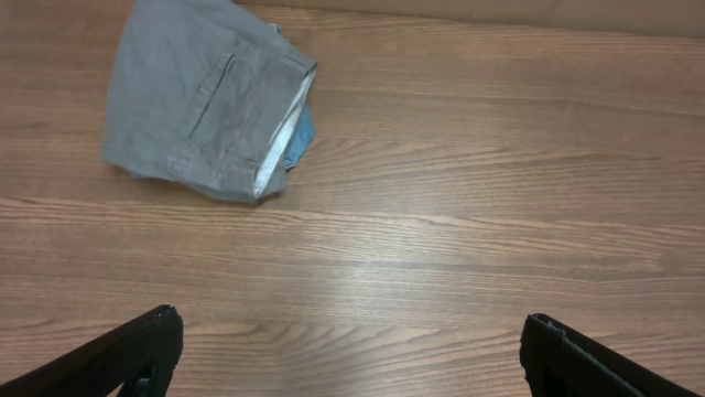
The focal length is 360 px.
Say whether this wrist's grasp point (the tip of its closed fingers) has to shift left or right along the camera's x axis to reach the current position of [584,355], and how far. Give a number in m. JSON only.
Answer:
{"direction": "right", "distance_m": 0.047}

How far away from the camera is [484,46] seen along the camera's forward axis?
0.65 meters

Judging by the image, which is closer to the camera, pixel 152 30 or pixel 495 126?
pixel 152 30

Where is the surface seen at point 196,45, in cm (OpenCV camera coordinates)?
(-21.0, -20.6, 47.6)

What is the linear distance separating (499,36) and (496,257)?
0.41 meters

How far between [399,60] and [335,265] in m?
0.37

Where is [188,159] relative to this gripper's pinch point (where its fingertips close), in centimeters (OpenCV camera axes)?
(-20.9, -8.5, 36.0)

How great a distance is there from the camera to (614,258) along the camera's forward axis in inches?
21.58

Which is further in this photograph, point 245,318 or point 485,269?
point 485,269

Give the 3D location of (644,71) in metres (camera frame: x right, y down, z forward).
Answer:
(0.540, -0.238, 0.656)

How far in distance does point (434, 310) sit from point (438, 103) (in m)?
0.34

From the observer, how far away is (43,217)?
0.51m

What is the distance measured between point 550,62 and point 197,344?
2.425 feet

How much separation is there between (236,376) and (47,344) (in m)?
0.25

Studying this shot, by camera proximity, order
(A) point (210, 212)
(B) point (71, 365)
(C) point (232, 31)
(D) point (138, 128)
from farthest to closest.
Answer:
(A) point (210, 212), (C) point (232, 31), (D) point (138, 128), (B) point (71, 365)

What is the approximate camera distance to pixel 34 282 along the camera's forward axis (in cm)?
48.0

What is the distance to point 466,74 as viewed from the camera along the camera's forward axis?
626mm

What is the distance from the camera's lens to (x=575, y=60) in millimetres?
653

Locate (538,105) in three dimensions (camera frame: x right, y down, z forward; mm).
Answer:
(321, -164, 619)

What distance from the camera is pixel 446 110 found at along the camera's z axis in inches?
23.70

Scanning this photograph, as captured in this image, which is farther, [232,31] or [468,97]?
[468,97]

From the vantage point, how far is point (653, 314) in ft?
1.73

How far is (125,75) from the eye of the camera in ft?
1.52

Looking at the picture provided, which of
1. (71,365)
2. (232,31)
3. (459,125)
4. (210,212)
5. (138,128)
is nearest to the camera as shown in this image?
(71,365)

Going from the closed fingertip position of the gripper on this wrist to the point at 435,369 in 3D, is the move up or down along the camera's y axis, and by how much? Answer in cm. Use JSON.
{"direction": "down", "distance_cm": 19.8}

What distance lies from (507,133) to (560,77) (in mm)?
164

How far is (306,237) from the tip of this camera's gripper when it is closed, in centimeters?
43.4
